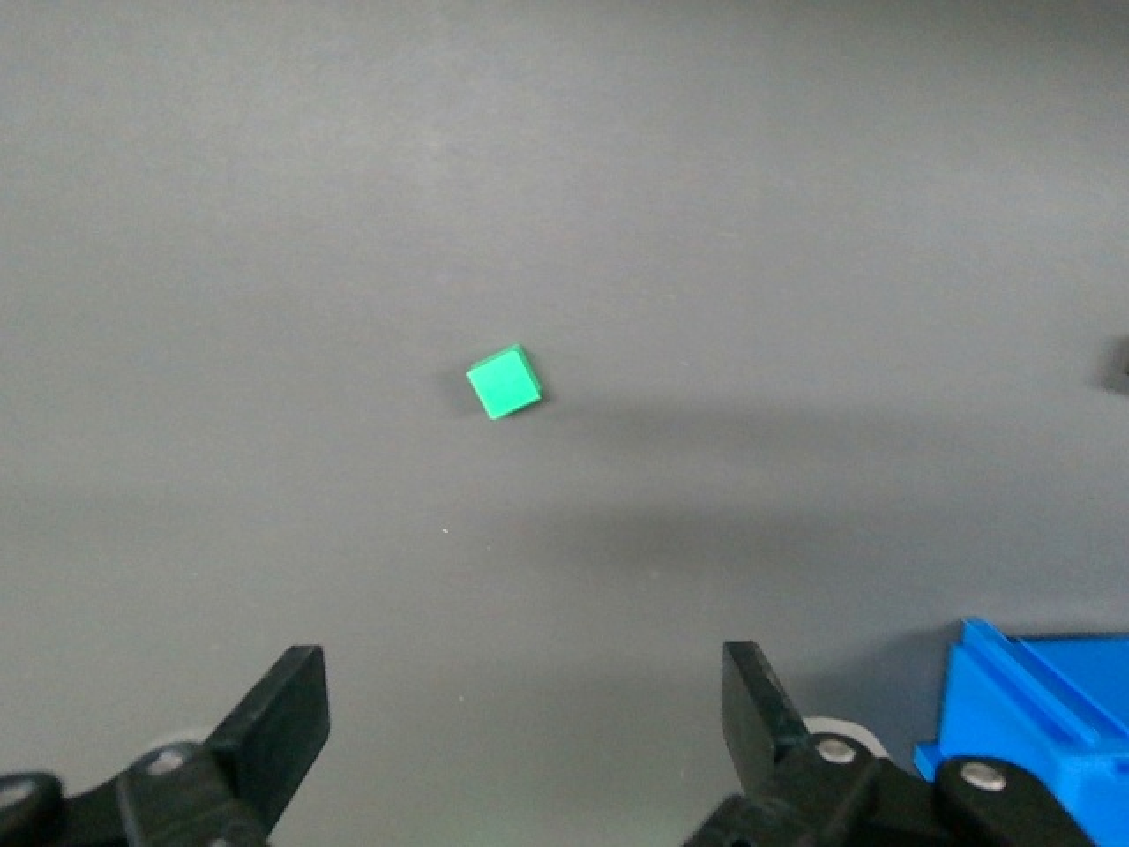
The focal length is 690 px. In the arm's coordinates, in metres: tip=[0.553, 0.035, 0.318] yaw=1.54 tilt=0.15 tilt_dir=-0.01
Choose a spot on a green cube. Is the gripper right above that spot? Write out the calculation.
Green cube: pixel (503, 380)
Going straight down, the gripper lands at: (553, 412)
Gap right in the image ~ -0.032 m
Gap up in the image ~ 0.028 m
Image right, in the arm's axes = (cos(yaw), sin(yaw)) = (cos(1.54), sin(1.54)) = (0.031, 1.000)
Image up, in the arm's axes = (-sin(yaw), cos(yaw)) = (-1.000, 0.031)
Move = gap right * image right + gap up * image up = -0.032 * (0.031, 1.000) + 0.028 * (-1.000, 0.031) = (-0.029, -0.031) m
Goal = tip + move = (0.553, 0.035) + (-0.029, -0.031) = (0.524, 0.004) m
Length of the move = sqrt((-0.029)**2 + (-0.031)**2) = 0.042 m
Lined up (within 0.02 m)? 0.042 >= 0.02, so no
